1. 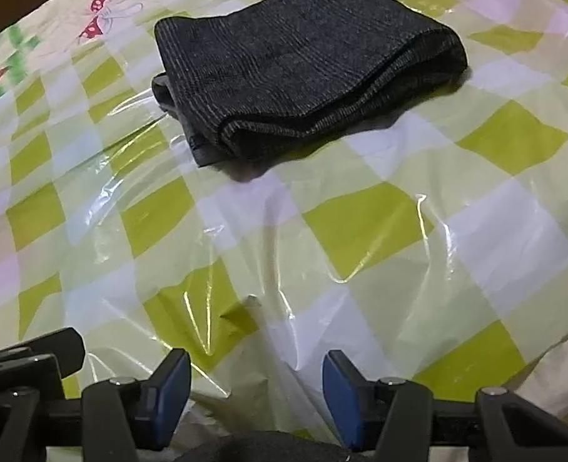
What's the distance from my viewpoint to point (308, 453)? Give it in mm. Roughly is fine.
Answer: 163 mm
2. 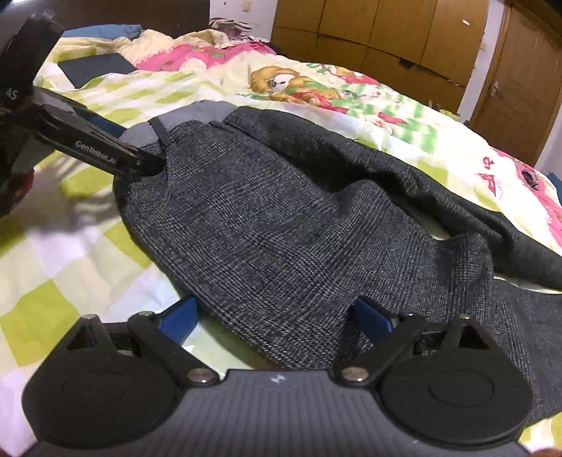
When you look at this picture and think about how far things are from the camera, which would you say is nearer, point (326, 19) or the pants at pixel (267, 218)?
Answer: The pants at pixel (267, 218)
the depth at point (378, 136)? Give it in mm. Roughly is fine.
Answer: 396 mm
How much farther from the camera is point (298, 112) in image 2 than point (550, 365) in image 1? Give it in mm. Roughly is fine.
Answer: 253 mm
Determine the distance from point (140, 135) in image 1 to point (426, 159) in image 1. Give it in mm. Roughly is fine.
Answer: 256 mm
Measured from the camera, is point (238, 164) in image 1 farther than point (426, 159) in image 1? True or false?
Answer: True
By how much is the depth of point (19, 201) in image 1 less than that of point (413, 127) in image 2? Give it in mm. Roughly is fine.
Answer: 157 mm
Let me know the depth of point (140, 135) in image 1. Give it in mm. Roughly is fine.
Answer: 400 mm
